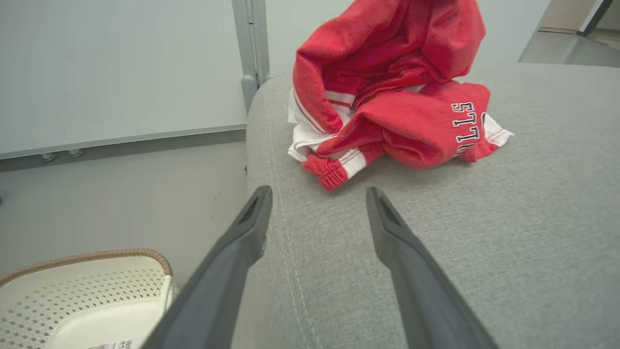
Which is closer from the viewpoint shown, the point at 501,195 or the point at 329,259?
the point at 329,259

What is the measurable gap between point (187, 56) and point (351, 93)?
58.4cm

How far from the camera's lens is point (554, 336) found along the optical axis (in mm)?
146

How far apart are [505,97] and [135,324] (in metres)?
0.74

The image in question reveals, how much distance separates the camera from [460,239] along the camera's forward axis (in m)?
0.18

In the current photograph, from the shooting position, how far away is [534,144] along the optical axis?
26.4 cm

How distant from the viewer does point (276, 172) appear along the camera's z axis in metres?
0.27

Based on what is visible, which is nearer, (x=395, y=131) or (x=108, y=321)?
(x=395, y=131)

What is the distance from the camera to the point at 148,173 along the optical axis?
0.72 metres

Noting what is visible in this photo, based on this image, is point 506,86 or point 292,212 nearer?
point 292,212

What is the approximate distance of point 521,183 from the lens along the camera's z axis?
22.1cm

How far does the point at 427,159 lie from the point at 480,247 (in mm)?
78

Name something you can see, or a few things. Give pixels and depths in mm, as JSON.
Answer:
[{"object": "seat", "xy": [484, 251], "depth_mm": 177}]

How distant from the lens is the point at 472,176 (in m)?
0.23

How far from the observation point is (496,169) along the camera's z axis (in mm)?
233

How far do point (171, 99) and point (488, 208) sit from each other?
77.4cm

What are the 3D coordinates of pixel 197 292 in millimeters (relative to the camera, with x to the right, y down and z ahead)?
(-29, 31, 61)

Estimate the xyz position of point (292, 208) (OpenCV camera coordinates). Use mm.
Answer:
(-15, 33, 228)
